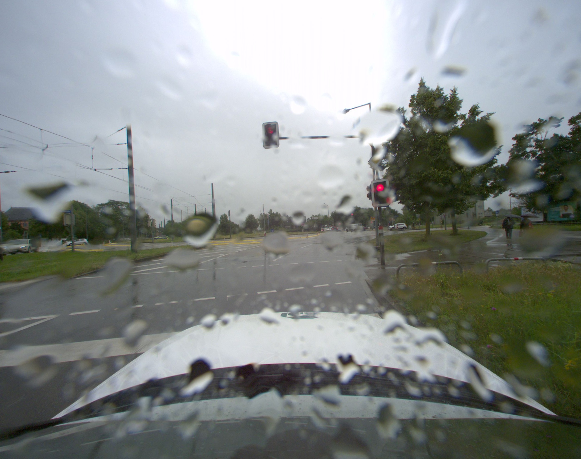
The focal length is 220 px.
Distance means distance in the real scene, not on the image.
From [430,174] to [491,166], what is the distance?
1440cm

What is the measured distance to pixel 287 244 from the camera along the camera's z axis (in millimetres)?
19441

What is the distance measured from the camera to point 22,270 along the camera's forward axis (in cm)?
1008

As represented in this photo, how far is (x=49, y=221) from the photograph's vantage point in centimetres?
5375

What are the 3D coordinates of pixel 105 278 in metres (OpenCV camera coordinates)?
(-5.94, 1.56, 7.39)

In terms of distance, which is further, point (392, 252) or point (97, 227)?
point (97, 227)

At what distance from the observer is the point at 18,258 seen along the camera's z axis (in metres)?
15.8

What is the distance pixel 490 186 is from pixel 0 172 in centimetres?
3882

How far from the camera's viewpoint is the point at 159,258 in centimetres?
1226

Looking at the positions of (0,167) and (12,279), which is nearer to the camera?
(12,279)

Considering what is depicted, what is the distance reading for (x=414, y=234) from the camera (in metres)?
25.8

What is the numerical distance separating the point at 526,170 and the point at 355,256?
4248 cm

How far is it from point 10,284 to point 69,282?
153cm

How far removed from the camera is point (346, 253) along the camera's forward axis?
40.8 feet

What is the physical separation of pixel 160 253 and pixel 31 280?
554 centimetres

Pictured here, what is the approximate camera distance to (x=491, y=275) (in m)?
4.70

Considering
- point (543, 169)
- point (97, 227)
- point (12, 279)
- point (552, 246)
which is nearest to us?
point (12, 279)

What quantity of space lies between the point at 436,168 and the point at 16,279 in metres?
19.5

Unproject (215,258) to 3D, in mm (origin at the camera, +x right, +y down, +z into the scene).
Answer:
(-3819, 1460, 11618)

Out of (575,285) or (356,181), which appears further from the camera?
(356,181)

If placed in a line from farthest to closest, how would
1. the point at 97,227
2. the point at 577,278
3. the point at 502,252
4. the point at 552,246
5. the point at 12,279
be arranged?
the point at 97,227 > the point at 552,246 > the point at 502,252 > the point at 12,279 > the point at 577,278

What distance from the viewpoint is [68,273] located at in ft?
26.1

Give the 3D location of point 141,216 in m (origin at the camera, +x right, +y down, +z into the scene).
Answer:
(-47.87, -3.99, 73.27)
